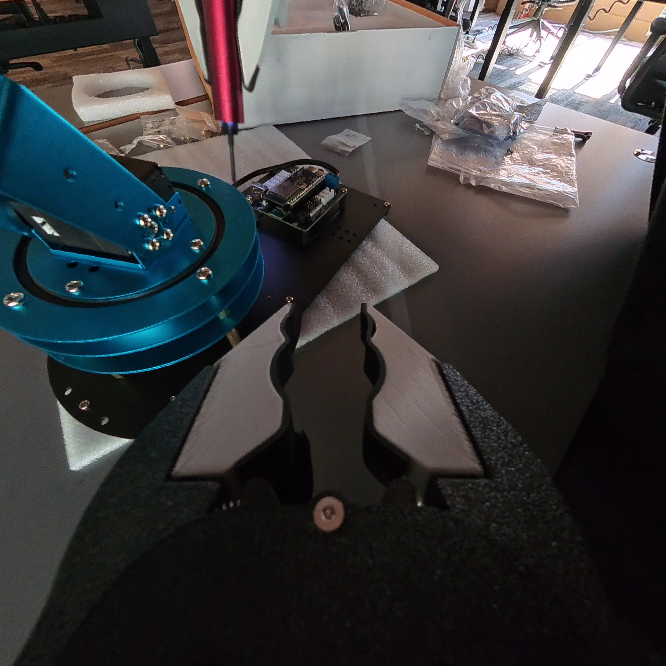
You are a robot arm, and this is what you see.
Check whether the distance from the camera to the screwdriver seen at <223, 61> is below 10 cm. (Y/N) N.
